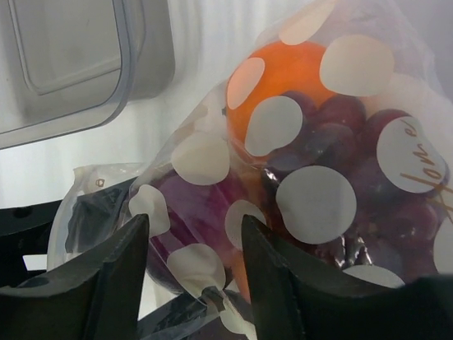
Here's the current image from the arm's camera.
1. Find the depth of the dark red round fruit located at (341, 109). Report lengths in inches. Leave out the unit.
4.5
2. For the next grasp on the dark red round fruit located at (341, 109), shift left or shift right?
right
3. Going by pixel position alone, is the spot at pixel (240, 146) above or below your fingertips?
above
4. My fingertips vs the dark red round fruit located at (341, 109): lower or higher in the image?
lower
